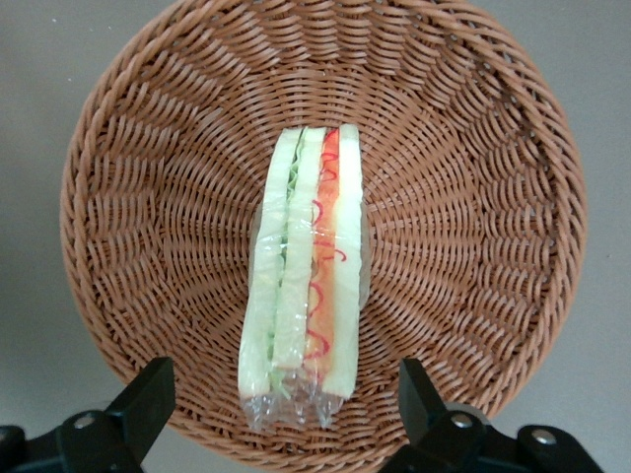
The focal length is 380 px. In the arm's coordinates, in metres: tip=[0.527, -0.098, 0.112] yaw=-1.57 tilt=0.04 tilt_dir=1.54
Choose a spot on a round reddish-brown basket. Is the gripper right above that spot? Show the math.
Round reddish-brown basket: pixel (474, 187)
Spot straight below the gripper: (289, 363)
Gap right in the image ≈ 0.111 m
Gap up in the image ≈ 0.071 m
Image right, in the arm's axes = (cos(yaw), sin(yaw)) = (cos(-1.57), sin(-1.57)) = (0.001, -1.000)
Image up, in the arm's axes = (-sin(yaw), cos(yaw)) = (1.000, 0.001)
Move = gap right × image right + gap up × image up = 0.111 × (0.001, -1.000) + 0.071 × (1.000, 0.001) = (0.071, -0.111) m
New position = tip + move = (0.527, -0.098) + (0.071, -0.111) = (0.598, -0.209) m
Distance to move = √(0.071² + (-0.111)²) = 0.132 m
Lined up (within 0.02 m)? 0.132 ≥ 0.02, so no
